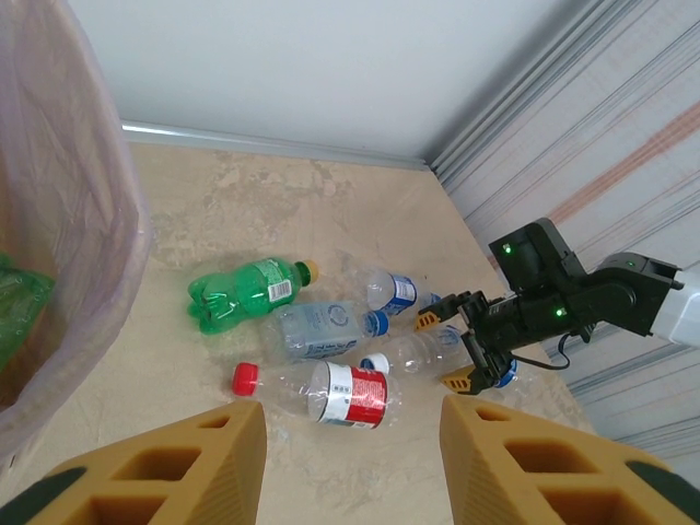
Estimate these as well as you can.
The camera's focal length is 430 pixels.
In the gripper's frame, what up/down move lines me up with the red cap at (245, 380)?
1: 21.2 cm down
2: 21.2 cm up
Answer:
1: 21.2 cm down
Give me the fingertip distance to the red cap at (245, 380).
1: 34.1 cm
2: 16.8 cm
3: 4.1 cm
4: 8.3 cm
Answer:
1: 34.1 cm
